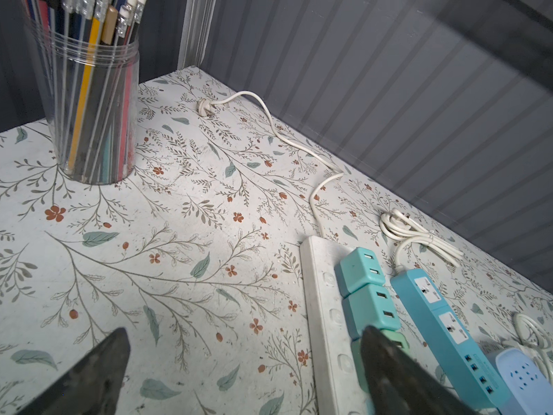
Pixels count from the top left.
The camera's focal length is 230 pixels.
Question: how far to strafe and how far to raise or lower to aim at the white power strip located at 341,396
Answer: Right: 89 millimeters / down: 147 millimeters

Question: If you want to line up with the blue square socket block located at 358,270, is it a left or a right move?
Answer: Right

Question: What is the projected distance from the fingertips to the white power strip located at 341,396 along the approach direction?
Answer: Approx. 53 millimeters

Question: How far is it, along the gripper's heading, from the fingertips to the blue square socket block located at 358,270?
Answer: Approx. 139 millimeters

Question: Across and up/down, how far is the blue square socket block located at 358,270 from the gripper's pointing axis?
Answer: Right: 129 millimeters / down: 86 millimeters

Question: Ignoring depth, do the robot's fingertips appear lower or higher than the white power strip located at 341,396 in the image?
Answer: Higher

